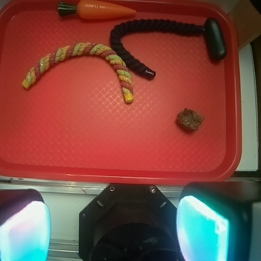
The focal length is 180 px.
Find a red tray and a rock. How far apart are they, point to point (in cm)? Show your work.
Red tray: at (106, 163), depth ≈ 28.1 cm
Rock: at (191, 120), depth ≈ 26.4 cm
Difference across the image ≈ 14.3 cm
Depth difference = 28.1 − 26.4 = 1.7 cm
Straight-line distance = √(difference across the image² + depth difference²) = √(14.3² + 1.7²) = 14.4 cm
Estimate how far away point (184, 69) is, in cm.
28.3
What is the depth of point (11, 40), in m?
0.30
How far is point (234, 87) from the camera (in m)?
0.26
